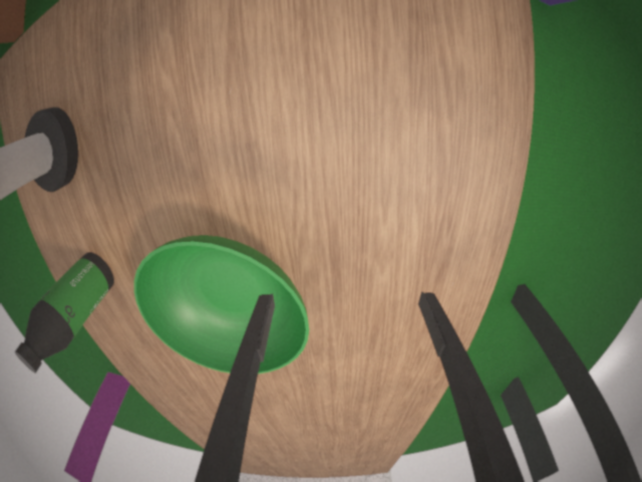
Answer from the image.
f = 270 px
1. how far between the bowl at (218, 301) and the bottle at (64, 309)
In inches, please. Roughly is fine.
7 inches.
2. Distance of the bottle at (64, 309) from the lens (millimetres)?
171 millimetres.
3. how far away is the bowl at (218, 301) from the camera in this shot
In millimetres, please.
262 millimetres.
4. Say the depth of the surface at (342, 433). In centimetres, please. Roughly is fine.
46 centimetres.
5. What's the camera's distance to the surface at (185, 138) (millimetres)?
183 millimetres.
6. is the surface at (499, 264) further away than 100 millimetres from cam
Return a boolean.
True
